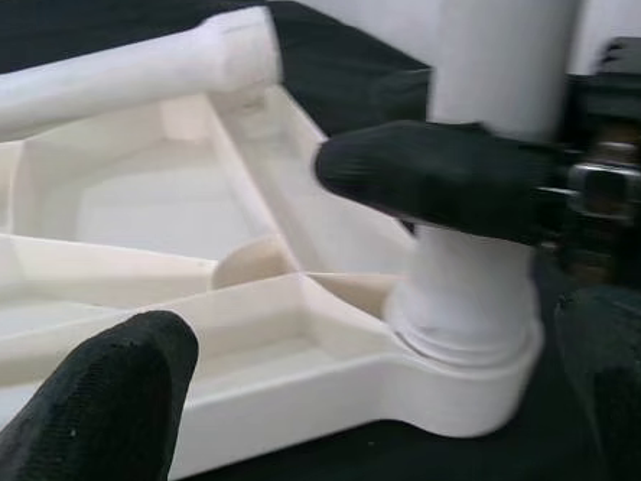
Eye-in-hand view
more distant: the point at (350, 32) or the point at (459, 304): The point at (350, 32)
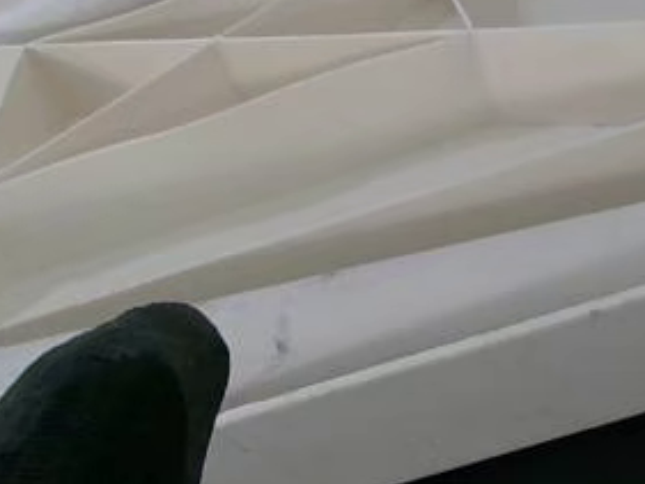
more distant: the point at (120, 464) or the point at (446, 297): The point at (446, 297)
